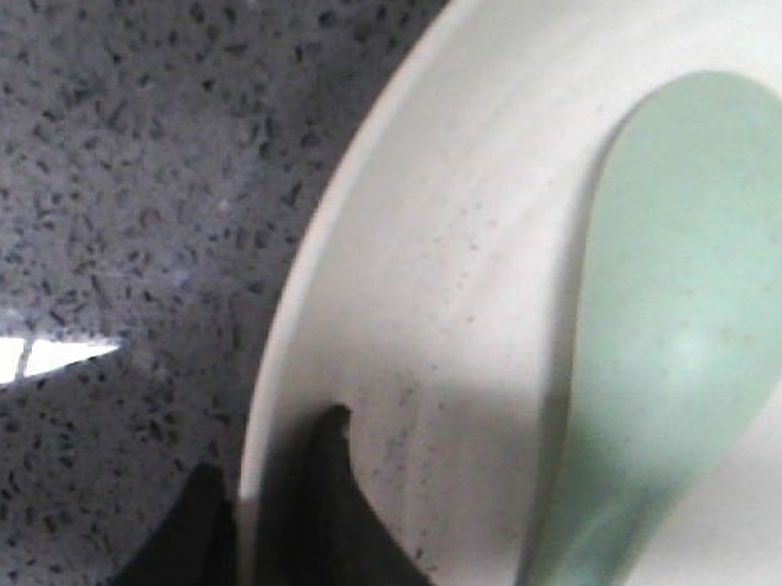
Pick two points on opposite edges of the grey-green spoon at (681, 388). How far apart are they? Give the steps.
True size ≈ 3.2 cm
Endpoints: (574, 366), (763, 405)
Size in pixels = √((763 - 574)² + (405 - 366)²) = 193 px
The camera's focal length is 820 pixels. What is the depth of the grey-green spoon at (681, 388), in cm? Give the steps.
Depth = focal length × true size / size in pixels = 820 × 3.2 / 193 = 13.6 cm
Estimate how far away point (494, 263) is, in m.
0.130
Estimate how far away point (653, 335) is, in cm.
13.3
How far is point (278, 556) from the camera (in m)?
0.113
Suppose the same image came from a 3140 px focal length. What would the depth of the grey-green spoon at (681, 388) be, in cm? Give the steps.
Depth = focal length × true size / size in pixels = 3140 × 3.2 / 193 = 52.1 cm
